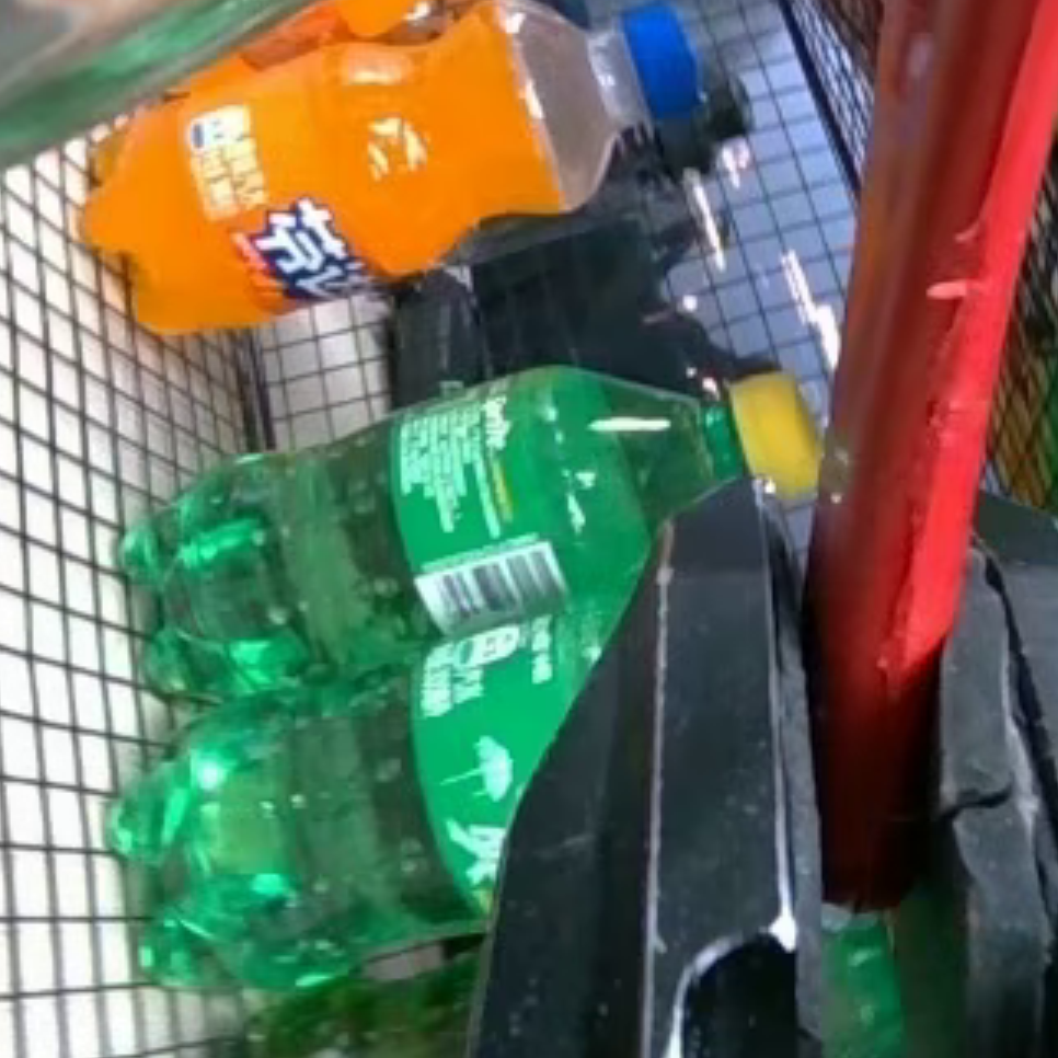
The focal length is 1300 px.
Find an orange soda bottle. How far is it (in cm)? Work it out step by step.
Pixel: (326, 172)
Endpoints: (90, 245), (692, 57)
Apparent size = √((692 - 90)² + (245 - 57)²) = 631 px
Real size ≈ 15.7 cm
Distance from the camera = focal length × real size / apparent size = 1300 × 15.7 / 631 = 32.3 cm
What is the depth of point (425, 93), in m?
0.313
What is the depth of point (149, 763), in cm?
27.5
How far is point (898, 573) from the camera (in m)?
0.068
